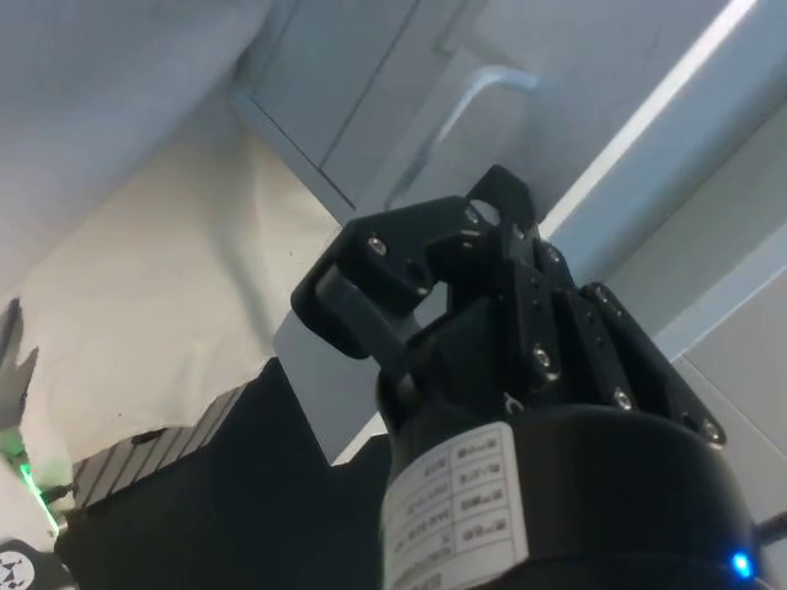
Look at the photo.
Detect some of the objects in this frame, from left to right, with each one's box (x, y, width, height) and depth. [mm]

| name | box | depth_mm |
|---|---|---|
| beige cloth | [20, 92, 316, 392] | 719 |
| grey metal cabinet | [253, 0, 163, 167] | 485 |
| grey metal cabinet | [323, 0, 164, 204] | 433 |

